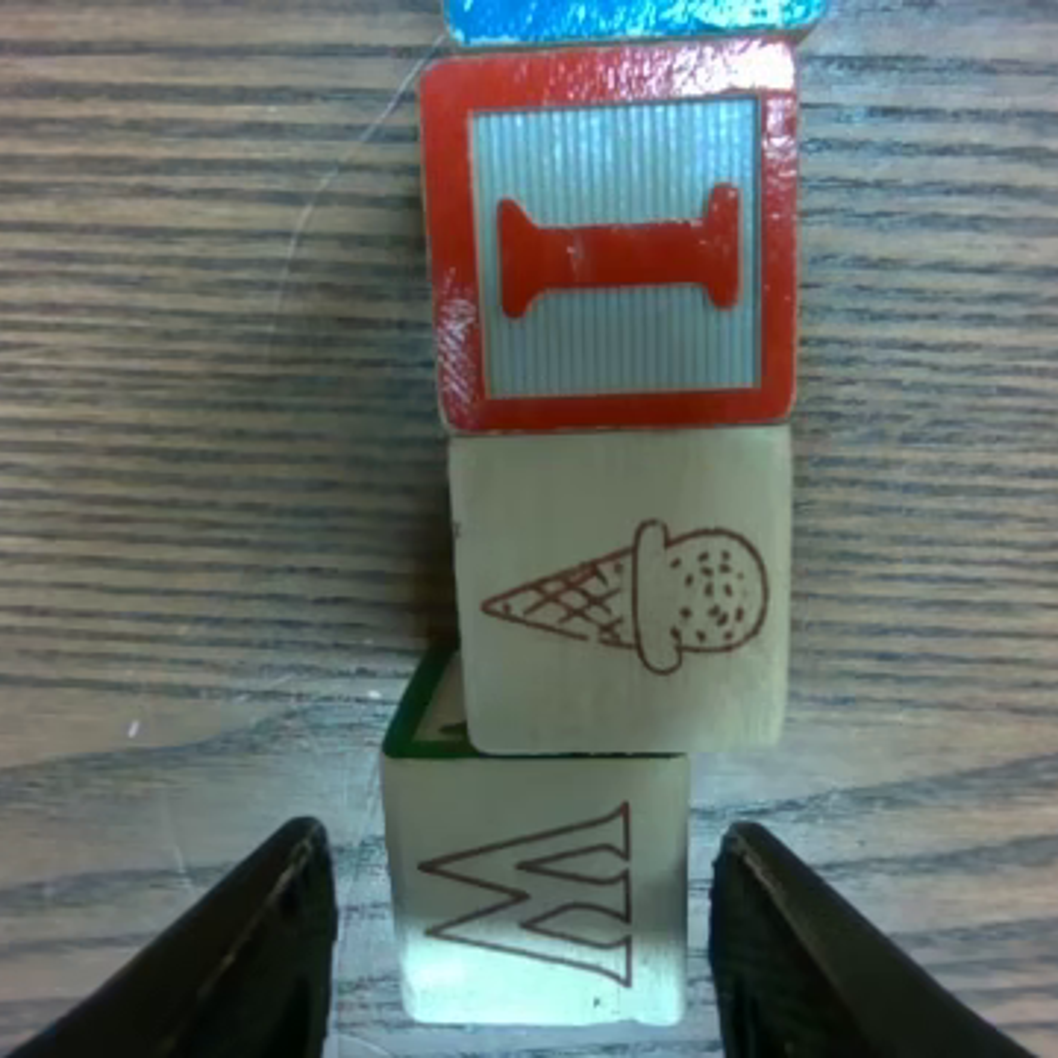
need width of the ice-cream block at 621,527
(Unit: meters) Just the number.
0.029
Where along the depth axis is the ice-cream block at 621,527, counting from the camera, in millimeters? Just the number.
82
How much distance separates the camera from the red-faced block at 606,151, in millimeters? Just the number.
75
